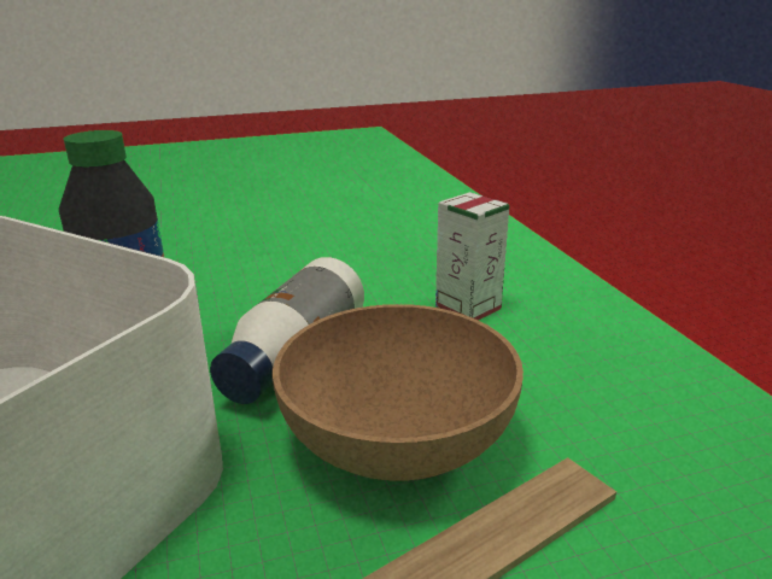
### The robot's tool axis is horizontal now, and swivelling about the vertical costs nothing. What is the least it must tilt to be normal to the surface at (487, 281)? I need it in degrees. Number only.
0

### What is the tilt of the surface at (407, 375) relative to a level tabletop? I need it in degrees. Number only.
40

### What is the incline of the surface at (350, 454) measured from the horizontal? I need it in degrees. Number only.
81

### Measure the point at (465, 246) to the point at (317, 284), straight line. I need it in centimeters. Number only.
9.6

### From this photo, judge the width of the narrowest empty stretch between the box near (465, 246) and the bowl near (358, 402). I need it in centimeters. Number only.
6.6

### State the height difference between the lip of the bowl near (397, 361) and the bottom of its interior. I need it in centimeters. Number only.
4.1

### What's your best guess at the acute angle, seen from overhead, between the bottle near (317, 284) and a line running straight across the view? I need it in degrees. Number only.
67

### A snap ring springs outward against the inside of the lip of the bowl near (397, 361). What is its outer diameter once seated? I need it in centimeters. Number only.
10.9

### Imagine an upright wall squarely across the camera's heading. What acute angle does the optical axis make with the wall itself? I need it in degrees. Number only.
64

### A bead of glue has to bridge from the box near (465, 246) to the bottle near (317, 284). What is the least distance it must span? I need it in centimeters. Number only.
5.4

